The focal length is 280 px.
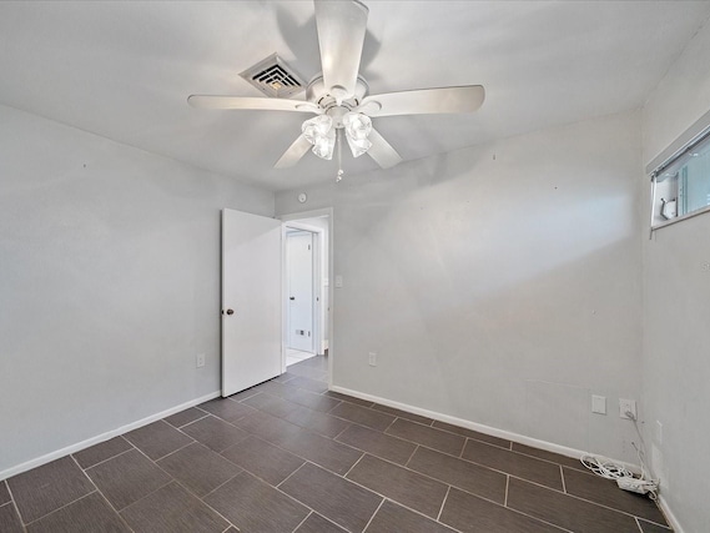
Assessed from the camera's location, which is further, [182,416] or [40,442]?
[182,416]

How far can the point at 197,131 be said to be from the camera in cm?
204

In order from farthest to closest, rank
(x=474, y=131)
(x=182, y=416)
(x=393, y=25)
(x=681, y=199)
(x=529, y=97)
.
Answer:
1. (x=182, y=416)
2. (x=474, y=131)
3. (x=529, y=97)
4. (x=681, y=199)
5. (x=393, y=25)

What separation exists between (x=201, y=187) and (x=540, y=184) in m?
2.96

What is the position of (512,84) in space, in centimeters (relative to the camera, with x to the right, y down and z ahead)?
(86, -101, 158)

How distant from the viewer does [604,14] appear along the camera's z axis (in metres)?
1.15

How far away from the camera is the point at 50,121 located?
187cm

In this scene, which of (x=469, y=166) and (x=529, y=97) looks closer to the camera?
(x=529, y=97)

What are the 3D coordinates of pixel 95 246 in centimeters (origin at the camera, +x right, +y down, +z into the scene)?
(-195, -15, 207)

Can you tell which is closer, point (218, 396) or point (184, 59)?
point (184, 59)

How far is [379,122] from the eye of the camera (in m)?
1.96

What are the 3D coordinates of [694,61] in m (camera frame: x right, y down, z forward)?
(1.50, -0.90, 1.28)

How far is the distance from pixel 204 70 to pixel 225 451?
2.40m

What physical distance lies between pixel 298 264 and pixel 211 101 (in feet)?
11.9

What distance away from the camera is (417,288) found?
8.47 feet

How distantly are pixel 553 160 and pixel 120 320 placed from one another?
3.49m

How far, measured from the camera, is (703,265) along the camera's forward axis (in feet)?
4.05

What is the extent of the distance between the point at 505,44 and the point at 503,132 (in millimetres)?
942

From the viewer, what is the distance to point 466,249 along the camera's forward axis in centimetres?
236

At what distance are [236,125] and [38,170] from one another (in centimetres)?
133

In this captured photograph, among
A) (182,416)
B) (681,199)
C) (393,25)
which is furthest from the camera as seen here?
(182,416)

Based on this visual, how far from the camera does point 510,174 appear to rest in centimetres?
219

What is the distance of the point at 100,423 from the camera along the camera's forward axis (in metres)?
2.08
